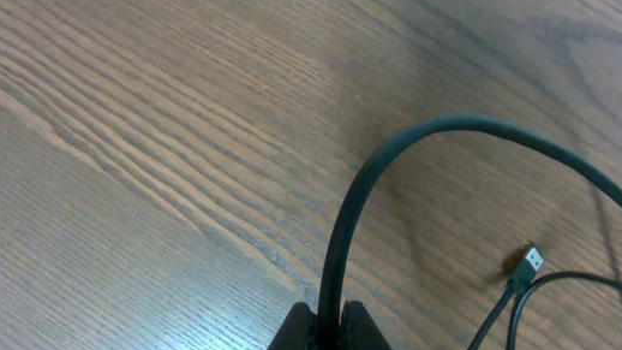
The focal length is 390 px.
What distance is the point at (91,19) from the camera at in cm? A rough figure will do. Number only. 28
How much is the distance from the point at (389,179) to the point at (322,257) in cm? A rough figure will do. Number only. 7
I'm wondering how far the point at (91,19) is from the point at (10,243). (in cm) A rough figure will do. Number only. 16
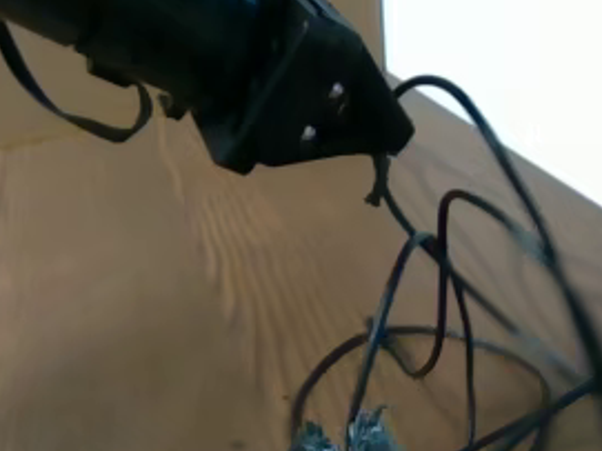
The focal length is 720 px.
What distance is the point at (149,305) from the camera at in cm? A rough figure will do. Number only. 59
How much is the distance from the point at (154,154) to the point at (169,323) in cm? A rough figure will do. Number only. 36
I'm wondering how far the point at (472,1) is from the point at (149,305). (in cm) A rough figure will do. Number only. 48
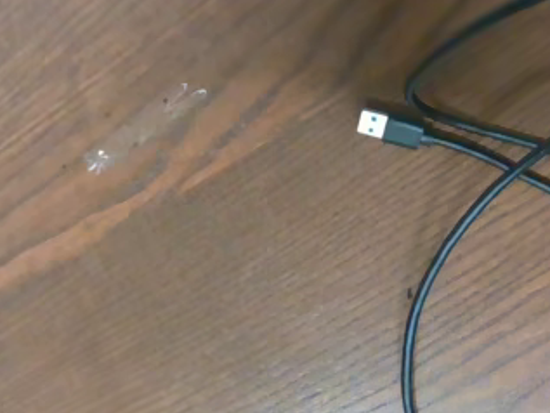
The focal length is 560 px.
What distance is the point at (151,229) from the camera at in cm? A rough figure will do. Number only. 31
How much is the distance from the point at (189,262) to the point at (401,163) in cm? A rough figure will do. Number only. 12
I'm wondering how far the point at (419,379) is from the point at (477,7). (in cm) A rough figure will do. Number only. 18
